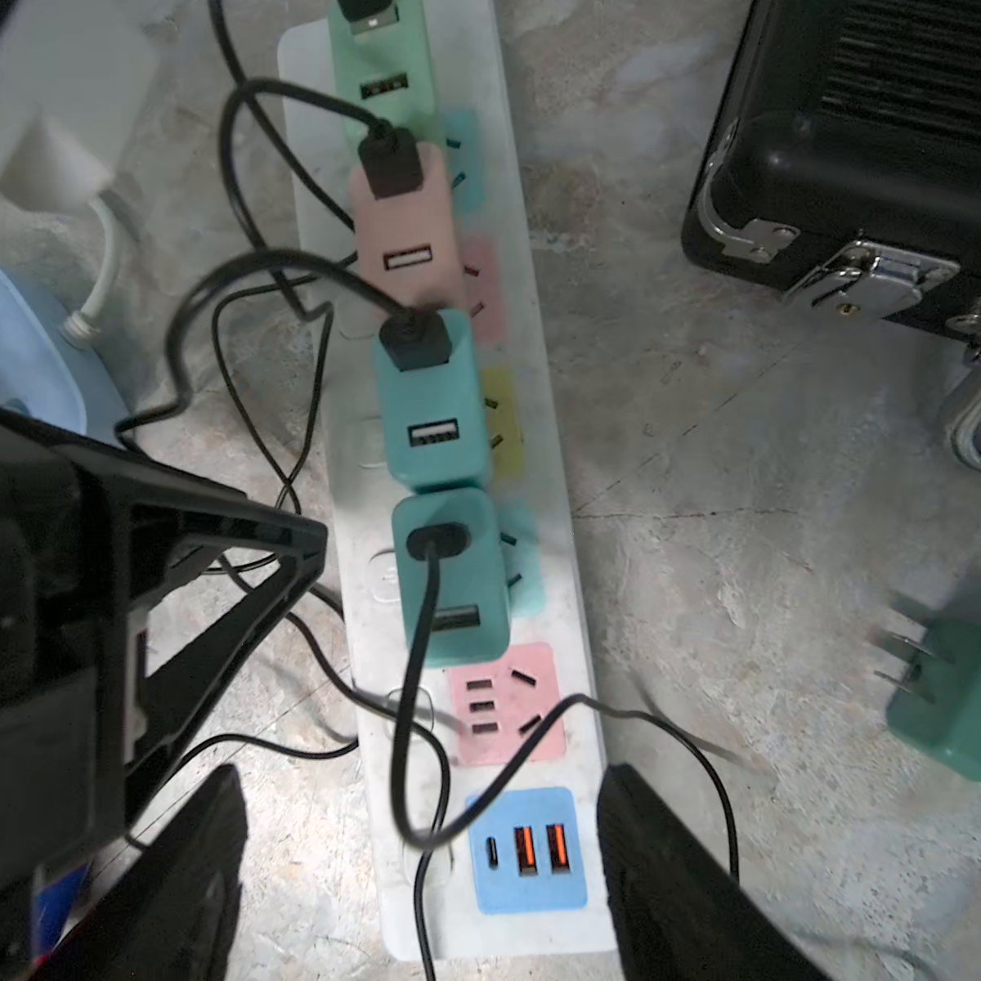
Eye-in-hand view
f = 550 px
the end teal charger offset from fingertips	Right 1cm, up 1cm and forward 5cm
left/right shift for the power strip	Right 4cm
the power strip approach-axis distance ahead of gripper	7cm
